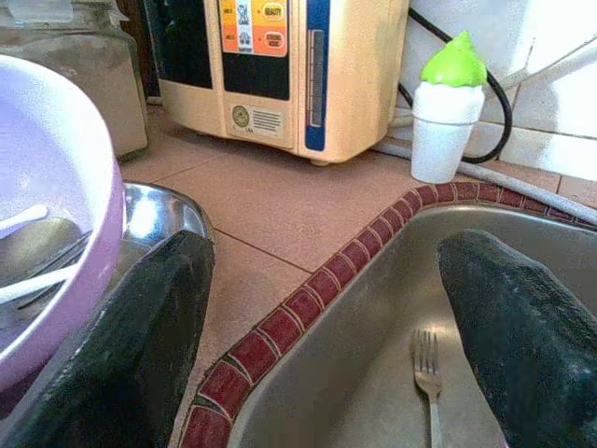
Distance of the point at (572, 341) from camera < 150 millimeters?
Yes.
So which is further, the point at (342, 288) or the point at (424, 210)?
The point at (424, 210).
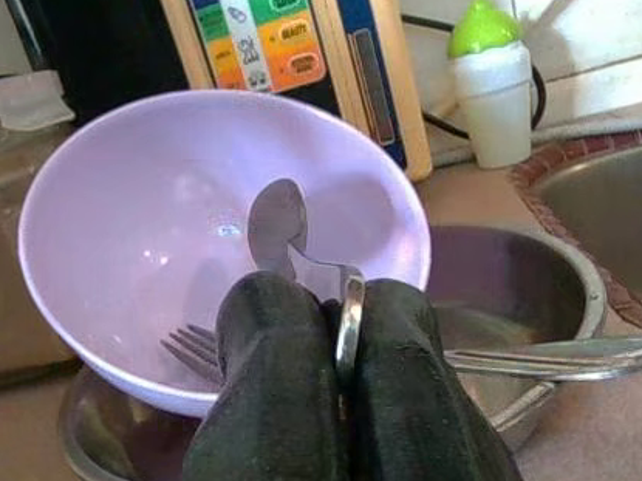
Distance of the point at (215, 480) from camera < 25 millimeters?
No.
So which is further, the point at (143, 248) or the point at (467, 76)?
The point at (467, 76).
